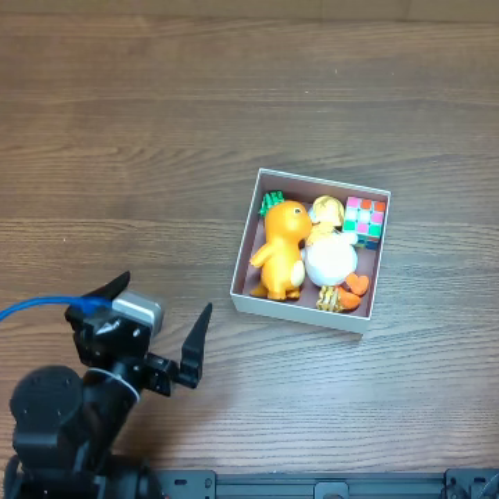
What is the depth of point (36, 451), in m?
0.498
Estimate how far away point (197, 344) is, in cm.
63.3
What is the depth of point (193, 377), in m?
0.656
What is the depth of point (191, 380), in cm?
66.3
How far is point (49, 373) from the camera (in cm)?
52.5
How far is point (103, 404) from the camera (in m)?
0.587
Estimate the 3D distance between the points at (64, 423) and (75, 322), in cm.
16.1
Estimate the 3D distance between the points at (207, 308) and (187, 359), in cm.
6.4
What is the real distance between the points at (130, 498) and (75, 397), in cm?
21.4
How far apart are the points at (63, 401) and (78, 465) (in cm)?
6.0
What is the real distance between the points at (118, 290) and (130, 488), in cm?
21.2
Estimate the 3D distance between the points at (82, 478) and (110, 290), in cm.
19.7
